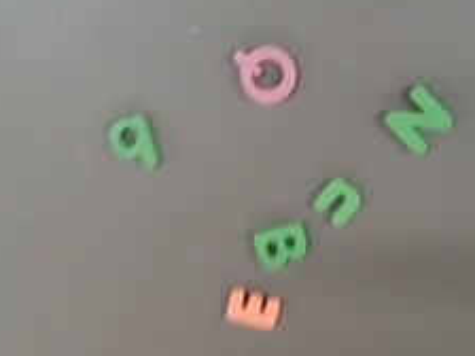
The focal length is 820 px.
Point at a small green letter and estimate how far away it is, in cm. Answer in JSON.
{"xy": [406, 126], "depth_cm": 48.8}
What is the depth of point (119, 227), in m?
0.519
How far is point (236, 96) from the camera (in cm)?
49.2
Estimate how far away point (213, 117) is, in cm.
49.6
